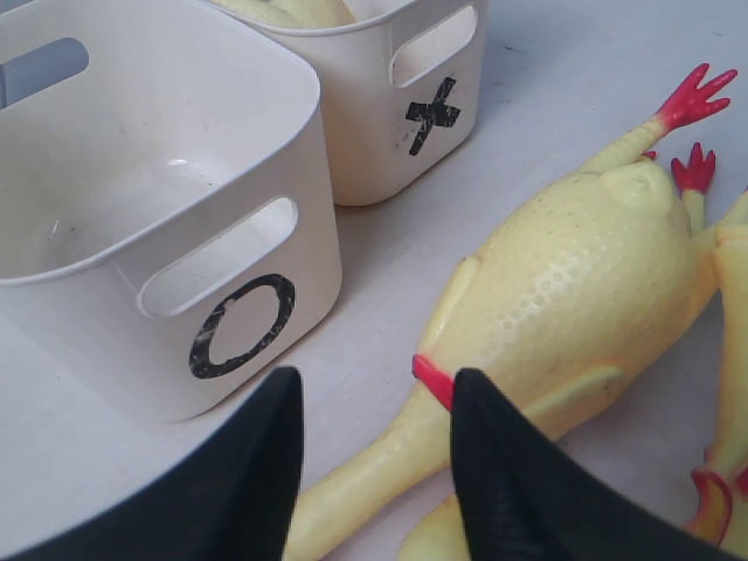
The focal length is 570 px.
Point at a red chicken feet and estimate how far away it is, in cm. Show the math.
Pixel: (690, 105)
Opposite edges: (682, 81), (714, 112)
Span in pixels = sqrt((714 - 682)**2 + (112 - 81)**2) = 45 px
Real span ~ 2.3 cm
Depth = focal length * real span / span in pixels = 570 * 2.3 / 45 = 29.1 cm
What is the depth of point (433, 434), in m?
0.229
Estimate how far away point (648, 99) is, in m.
0.469
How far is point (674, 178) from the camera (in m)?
0.404
